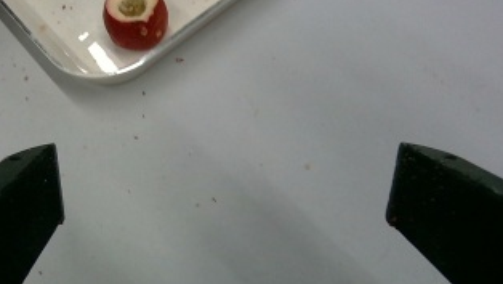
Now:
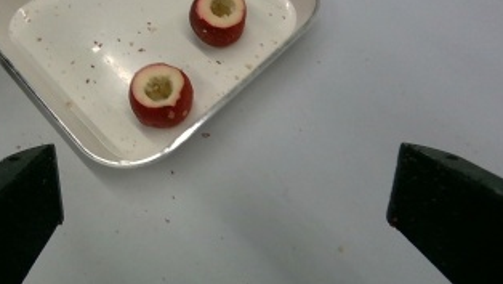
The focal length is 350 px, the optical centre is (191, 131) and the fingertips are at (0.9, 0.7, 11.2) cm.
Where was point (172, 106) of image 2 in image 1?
[144, 22]
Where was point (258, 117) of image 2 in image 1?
[232, 45]
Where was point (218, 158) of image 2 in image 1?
[190, 80]
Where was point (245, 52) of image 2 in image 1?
out of view
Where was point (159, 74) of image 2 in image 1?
out of view
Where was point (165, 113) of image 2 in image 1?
[138, 29]
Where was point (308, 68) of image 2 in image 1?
[284, 3]
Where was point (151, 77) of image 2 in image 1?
out of view
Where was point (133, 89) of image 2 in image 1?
[107, 5]
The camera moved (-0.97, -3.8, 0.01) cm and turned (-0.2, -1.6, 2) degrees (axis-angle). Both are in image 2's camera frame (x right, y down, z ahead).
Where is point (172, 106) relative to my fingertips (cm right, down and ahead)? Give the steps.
In image 1: (144, 22)
Lens distortion: small
Without the rotation = (144, 22) rotated by (0.2, 1.6, -2) degrees = (150, 23)
Parallax in y = 23 - 106 = -83 px
Pixels from centre = 23 - 131 = -108 px
Depth = (focal length * move down - pixels from centre * move ahead) / parallax = (350 * (-3.8) - (-108) * 0.01) / (-83) = (-1330 - (-1.08)) / (-83) = -1328.92 / (-83) = 16.0 cm
Right of the camera = (x - centre x) * depth / focal length = (172 - 191) * 16.0 / 350 = -0.9 cm
Down from the camera = (y - centre y) * depth / focal length = (106 - 131) * 16.0 / 350 = -1.1 cm
Offset = (right, down, depth) - fingertips = (-0.9, -1.1, 16.0) - (0.9, 0.7, 11.2) = (-1.8, -1.8, 4.8) cm
Between the fingers? no
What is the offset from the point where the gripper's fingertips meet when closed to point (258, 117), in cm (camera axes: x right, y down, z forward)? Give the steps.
In image 1: (232, 45)
Lens distortion: small
Without the rotation = (232, 45) rotated by (0.2, 1.6, -2) degrees = (239, 42)
Parallax in y = 42 - 117 = -75 px
Pixels from centre = 42 - 131 = -89 px
Depth = (focal length * move down - pixels from centre * move ahead) / parallax = (350 * (-3.8) - (-89) * 0.01) / (-75) = (-1330 - (-0.89)) / (-75) = -1329.11 / (-75) = 17.7 cm
Right of the camera = (x - centre x) * depth / focal length = (258 - 191) * 17.7 / 350 = 3.4 cm
Down from the camera = (y - centre y) * depth / focal length = (117 - 131) * 17.7 / 350 = -0.7 cm
Offset = (right, down, depth) - fingertips = (3.4, -0.7, 17.7) - (0.9, 0.7, 11.2) = (2.5, -1.4, 6.5) cm
Between the fingers? no
